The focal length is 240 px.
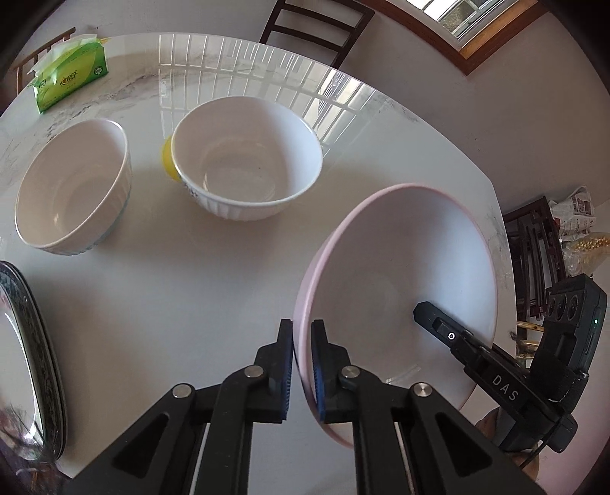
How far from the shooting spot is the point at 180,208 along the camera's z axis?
0.563ft

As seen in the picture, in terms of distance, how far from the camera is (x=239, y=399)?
61mm

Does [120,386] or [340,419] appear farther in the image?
[120,386]

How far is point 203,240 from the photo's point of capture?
0.567ft

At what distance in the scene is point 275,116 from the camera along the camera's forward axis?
0.549ft

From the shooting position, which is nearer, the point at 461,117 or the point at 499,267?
the point at 499,267

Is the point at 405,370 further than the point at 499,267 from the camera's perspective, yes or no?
No

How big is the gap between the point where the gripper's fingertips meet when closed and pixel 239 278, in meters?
0.070

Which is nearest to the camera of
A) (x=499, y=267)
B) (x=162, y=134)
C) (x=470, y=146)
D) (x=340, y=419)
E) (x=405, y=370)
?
(x=340, y=419)

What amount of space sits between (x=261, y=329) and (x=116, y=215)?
0.447ft

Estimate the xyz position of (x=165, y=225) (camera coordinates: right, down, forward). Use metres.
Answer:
(-0.109, -0.030, 0.164)

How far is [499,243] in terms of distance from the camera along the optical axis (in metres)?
0.394

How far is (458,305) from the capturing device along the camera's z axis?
0.143 meters

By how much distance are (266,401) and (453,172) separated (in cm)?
50.1

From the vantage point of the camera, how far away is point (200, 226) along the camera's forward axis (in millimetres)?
175

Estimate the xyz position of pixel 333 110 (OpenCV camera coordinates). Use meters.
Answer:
(0.046, -0.217, 0.279)

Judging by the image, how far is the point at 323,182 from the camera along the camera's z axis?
9.15 inches

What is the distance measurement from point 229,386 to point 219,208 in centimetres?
10.5

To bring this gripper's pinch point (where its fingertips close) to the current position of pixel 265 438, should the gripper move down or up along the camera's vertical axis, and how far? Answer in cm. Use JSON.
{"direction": "down", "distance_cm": 10.6}

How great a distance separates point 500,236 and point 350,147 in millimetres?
451

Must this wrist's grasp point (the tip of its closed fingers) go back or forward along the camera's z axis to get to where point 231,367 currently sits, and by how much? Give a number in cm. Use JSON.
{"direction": "forward", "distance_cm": 2.5}

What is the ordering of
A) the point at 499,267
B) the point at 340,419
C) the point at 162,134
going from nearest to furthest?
the point at 340,419 < the point at 162,134 < the point at 499,267

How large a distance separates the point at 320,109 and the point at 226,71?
14.8 cm

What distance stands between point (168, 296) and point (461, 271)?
21.5 cm

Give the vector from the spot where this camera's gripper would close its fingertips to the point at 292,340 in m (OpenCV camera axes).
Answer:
(-0.003, -0.002, -0.035)

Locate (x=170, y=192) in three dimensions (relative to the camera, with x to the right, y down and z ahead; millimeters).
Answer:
(-112, -61, 172)

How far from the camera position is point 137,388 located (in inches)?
4.84
